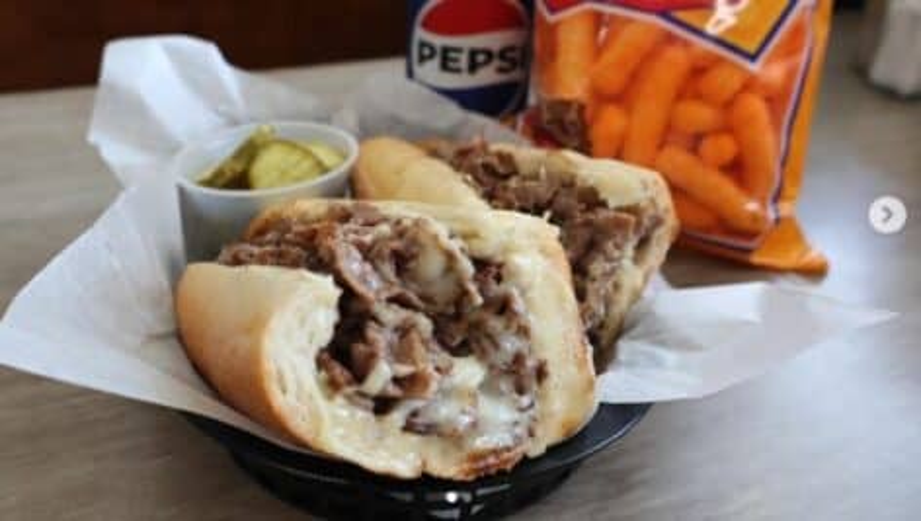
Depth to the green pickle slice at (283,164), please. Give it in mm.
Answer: The camera is 623 millimeters from the green pickle slice at (283,164).
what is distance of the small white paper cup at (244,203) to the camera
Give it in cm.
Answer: About 60.5 centimeters.
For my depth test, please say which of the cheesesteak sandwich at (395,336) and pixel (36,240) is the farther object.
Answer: pixel (36,240)
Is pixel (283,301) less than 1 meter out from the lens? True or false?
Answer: true
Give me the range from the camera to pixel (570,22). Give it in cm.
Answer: It's 65.6 centimeters away.
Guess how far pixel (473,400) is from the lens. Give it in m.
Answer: 0.484 meters or so.
